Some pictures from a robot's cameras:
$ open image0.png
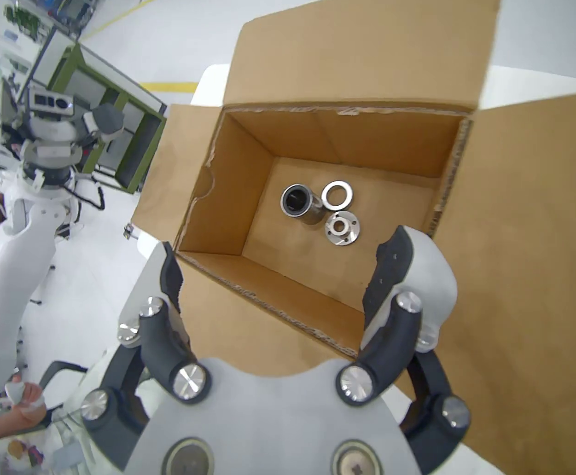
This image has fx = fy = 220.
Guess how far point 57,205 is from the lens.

32.6 cm or so.

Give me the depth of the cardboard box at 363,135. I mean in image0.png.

It's roughly 26.9 cm from the lens.

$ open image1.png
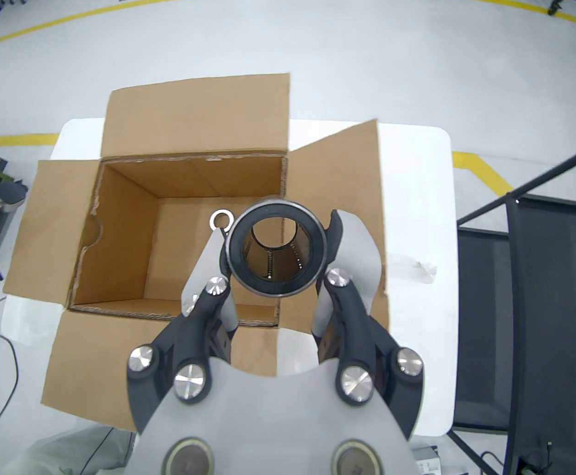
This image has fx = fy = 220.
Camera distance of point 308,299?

It's roughly 25.5 cm from the lens.

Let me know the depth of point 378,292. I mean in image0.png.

Somewhere near 8.8 cm.

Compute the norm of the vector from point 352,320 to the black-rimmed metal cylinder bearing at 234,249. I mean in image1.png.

Close to 6.2 cm.

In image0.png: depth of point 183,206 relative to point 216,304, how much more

6.1 cm farther.

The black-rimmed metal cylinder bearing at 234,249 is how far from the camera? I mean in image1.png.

The camera is 10.6 cm from the black-rimmed metal cylinder bearing at 234,249.

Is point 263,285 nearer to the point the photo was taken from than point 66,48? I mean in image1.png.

yes

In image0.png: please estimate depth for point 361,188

I'd estimate 35.7 cm.

